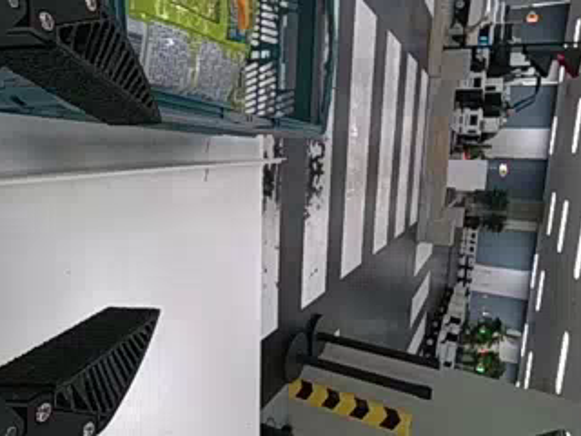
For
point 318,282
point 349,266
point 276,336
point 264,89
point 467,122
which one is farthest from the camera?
point 467,122

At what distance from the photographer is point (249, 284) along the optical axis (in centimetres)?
64.8

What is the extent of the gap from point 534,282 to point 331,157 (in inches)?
498.13

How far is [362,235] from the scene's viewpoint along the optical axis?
3.730 meters

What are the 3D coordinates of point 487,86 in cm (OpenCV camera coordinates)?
(444.5, -297.4, 874.8)

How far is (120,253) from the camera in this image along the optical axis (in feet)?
1.372

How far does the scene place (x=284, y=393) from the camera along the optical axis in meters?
2.582

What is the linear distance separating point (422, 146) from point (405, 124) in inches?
51.89

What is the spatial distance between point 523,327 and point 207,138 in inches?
633.69

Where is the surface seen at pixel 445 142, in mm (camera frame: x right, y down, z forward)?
(2896, -1407, 7274)

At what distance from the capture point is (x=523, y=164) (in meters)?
13.390

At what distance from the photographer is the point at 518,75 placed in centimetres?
995.9

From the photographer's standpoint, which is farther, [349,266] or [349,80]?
[349,266]

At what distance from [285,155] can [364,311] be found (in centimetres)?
245.7

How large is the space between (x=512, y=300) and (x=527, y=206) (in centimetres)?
342.3

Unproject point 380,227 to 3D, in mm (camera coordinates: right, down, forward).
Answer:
(983, 109, 4290)

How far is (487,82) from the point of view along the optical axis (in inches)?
344.18

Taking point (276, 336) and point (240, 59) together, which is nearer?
point (240, 59)

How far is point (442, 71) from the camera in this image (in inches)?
237.48

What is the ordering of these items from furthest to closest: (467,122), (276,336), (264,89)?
(467,122)
(276,336)
(264,89)

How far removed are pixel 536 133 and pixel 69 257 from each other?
51.149ft

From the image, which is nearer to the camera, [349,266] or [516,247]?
[349,266]

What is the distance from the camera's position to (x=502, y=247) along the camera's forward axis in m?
14.092
